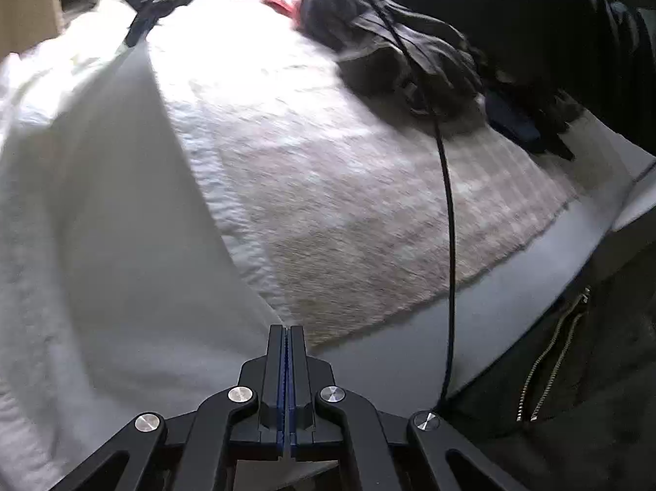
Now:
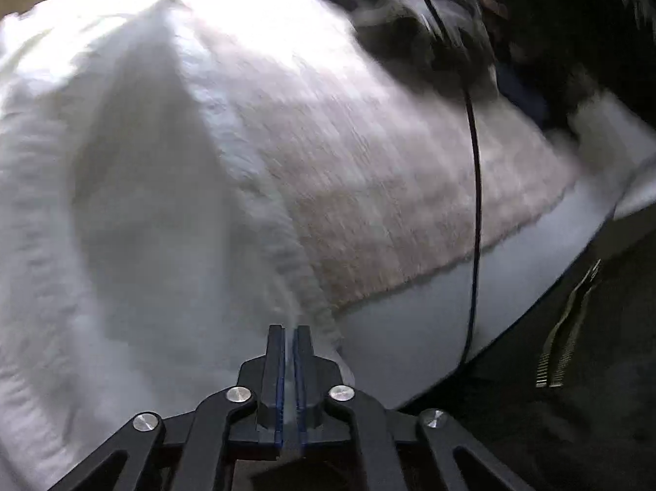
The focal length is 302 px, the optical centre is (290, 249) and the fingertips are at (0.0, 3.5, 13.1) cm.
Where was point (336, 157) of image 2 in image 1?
[316, 200]
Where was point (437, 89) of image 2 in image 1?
[421, 123]
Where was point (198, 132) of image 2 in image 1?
[183, 179]
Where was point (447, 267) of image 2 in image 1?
[428, 302]
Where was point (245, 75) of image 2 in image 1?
[230, 121]
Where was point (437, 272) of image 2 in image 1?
[417, 308]
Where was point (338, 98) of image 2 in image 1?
[320, 140]
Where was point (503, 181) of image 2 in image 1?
[489, 211]
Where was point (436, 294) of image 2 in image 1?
[417, 330]
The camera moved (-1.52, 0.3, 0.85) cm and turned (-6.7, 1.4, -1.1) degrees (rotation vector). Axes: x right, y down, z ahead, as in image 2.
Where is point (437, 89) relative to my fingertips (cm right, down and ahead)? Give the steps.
In image 1: (421, 123)
Lens distortion: too large to triangulate
Depth by eye ≈ 22.0 cm
Right of the camera ≈ 13.2 cm
Down from the camera ≈ -14.4 cm
Offset = (right, down, depth) − fingertips = (13.2, -14.4, 22.0) − (0.0, 3.5, 13.1) = (13.2, -17.9, 8.9) cm
Between the fingers? no
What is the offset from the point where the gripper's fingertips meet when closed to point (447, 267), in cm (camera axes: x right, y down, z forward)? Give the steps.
In image 1: (428, 302)
Lens distortion: too large to triangulate
Depth by eye ≈ 16.4 cm
Right of the camera ≈ 9.5 cm
Down from the camera ≈ 1.1 cm
Offset = (right, down, depth) − fingertips = (9.5, 1.1, 16.4) − (0.0, 3.5, 13.1) = (9.5, -2.4, 3.3) cm
Between the fingers? no
